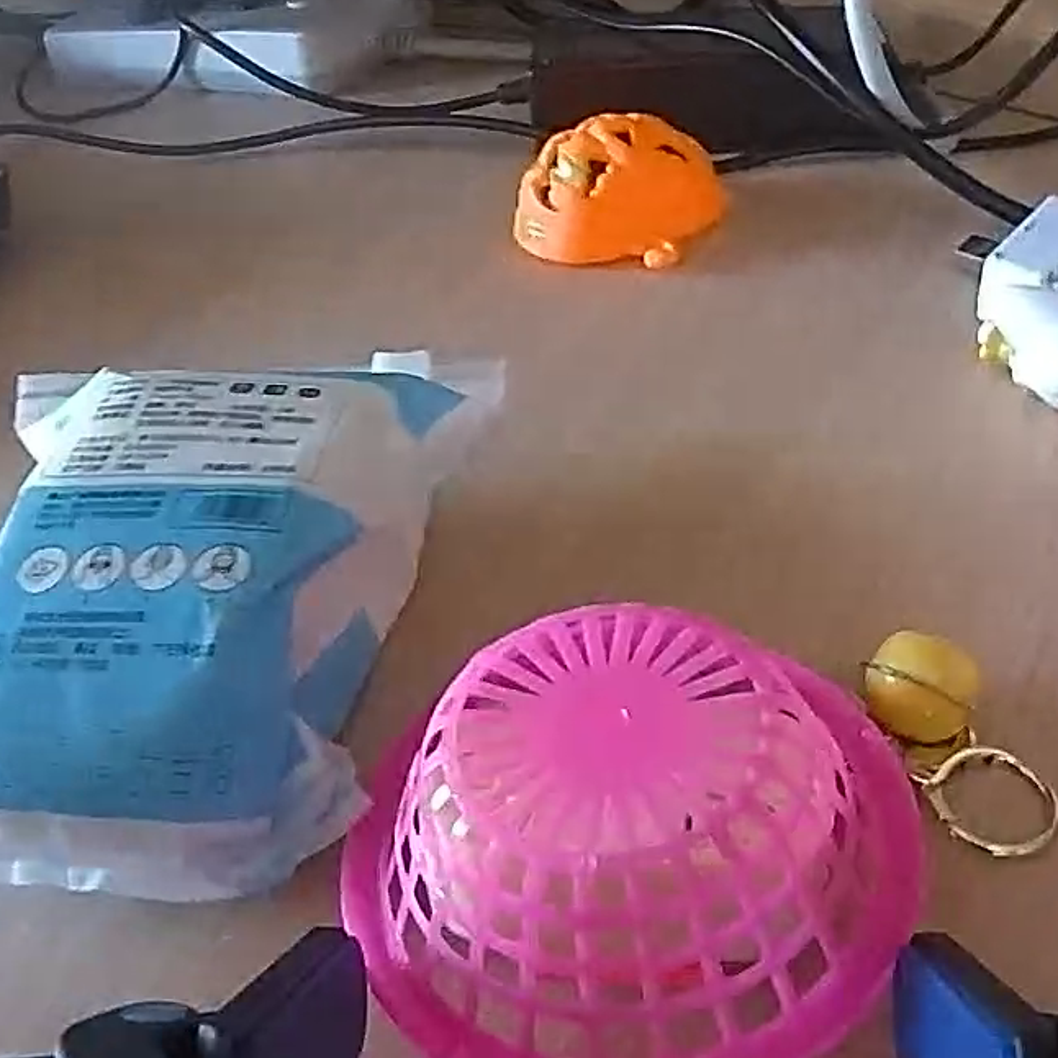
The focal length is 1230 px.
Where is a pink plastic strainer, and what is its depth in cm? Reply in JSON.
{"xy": [634, 854], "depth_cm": 12.5}
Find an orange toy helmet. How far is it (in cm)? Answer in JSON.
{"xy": [618, 190], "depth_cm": 29.5}
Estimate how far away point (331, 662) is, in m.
0.197
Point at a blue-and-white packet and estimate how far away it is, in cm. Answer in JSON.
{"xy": [167, 624], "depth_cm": 17.1}
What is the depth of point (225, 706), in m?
0.173
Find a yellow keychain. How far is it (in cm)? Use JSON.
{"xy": [937, 706], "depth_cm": 19.0}
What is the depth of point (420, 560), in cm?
23.5
